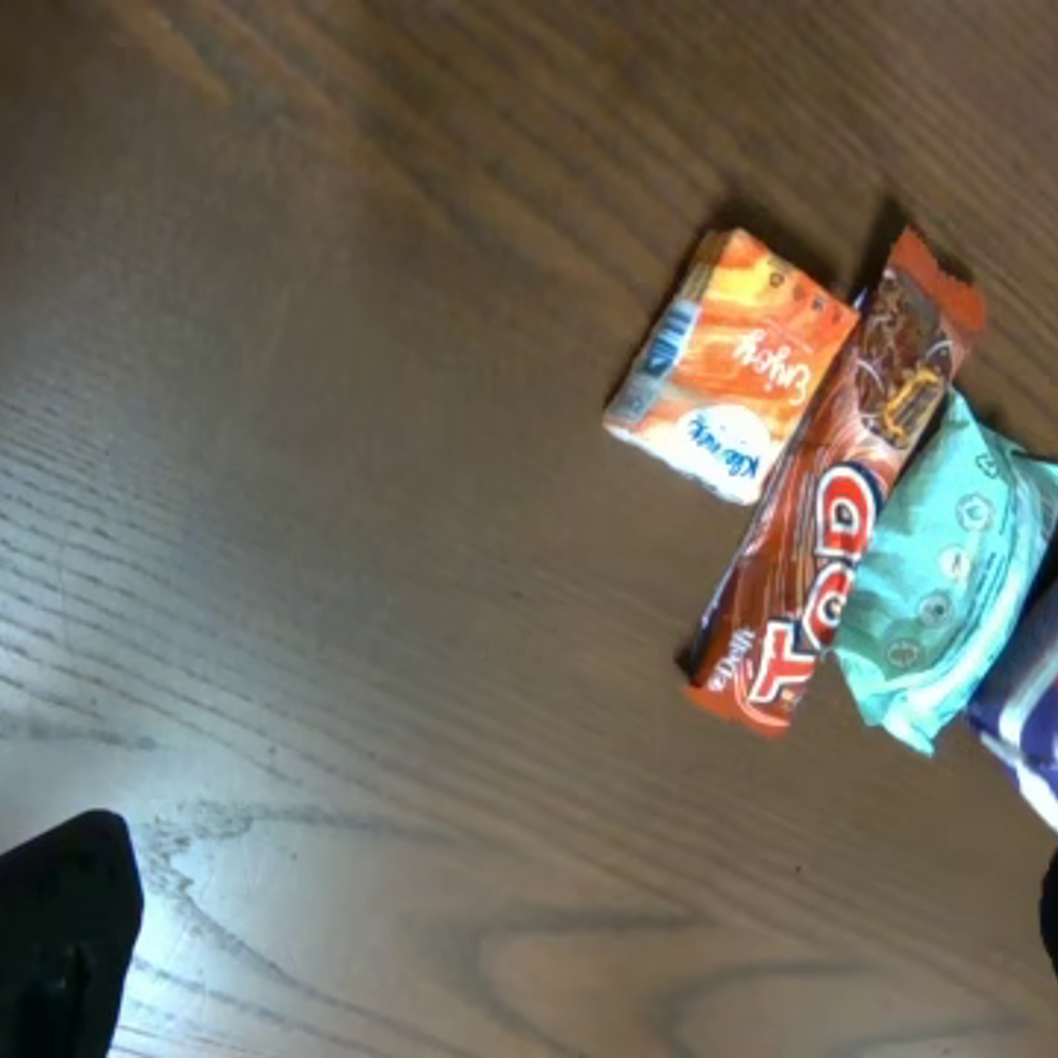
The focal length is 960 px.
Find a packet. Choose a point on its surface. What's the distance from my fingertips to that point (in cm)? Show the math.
Where the fingertips would meet: at (576, 870), depth: about 9.5 cm
Packet: at (771, 618), depth: about 33.3 cm
Ahead = object depth - fingertip depth = 33.3 - 9.5 = 23.8 cm
Right of the fingertips: about 6.5 cm
Down from the fingertips: about -0.4 cm
Total distance = sqrt(ahead^2 + right^2 + down^2) = sqrt(23.8^2 + 6.5^2 + (-0.4)^2) = 24.7 cm
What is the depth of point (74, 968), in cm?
8.9
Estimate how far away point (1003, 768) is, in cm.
41.0
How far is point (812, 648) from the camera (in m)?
0.34
